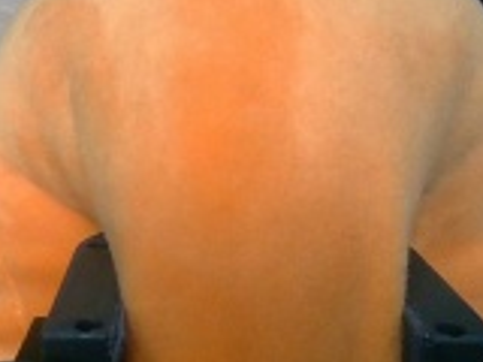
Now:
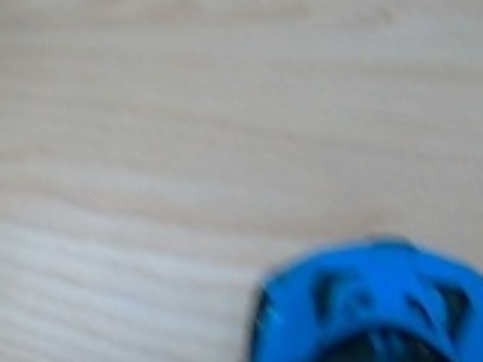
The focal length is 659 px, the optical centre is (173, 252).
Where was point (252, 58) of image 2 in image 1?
out of view
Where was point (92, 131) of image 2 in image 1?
out of view
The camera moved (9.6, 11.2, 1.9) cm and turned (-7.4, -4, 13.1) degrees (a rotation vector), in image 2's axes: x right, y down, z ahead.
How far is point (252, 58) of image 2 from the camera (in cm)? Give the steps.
Same point in image 1: out of view, so can't triangulate
Estimated depth ≈ 25.4 cm
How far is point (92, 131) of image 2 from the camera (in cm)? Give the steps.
Same point in image 1: out of view, so can't triangulate
Estimated depth ≈ 24.7 cm
